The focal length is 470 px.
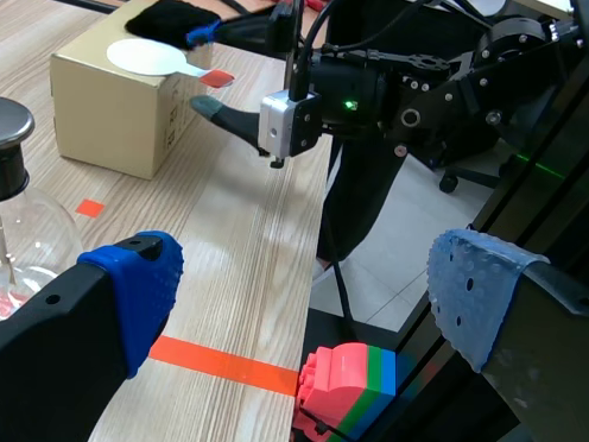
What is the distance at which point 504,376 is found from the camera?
0.101 metres

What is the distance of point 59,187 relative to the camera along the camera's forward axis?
1.365ft

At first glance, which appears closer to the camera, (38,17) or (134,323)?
(134,323)

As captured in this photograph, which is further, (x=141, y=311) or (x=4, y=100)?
(x=4, y=100)

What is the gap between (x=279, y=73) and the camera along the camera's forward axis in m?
0.701

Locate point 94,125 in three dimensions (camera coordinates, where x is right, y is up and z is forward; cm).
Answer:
(-18.6, 8.9, 42.4)

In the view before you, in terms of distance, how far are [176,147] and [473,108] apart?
11.84 inches

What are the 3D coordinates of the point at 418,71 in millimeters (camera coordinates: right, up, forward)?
(96, 116, 371)

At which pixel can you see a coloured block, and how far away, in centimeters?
(348, 395), 29.2 centimeters

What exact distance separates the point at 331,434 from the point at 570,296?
274 mm

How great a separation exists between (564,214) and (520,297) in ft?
0.366

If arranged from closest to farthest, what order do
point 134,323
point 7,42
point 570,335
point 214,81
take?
point 570,335, point 134,323, point 214,81, point 7,42

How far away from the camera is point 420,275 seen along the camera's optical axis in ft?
5.085

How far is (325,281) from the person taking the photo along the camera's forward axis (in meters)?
1.304

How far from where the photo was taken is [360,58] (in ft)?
1.223

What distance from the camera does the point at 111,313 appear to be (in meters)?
0.097

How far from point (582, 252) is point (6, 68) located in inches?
23.91

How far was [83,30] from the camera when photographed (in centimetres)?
65.7
